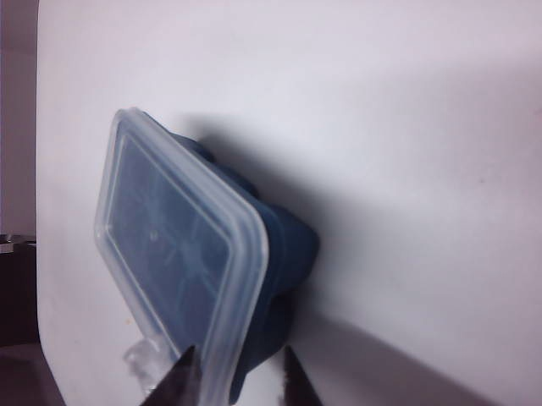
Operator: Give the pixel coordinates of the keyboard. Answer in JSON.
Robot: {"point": null}
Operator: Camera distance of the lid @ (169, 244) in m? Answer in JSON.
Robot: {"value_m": 0.140}
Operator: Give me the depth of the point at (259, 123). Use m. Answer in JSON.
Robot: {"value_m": 0.152}
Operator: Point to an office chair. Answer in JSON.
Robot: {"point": null}
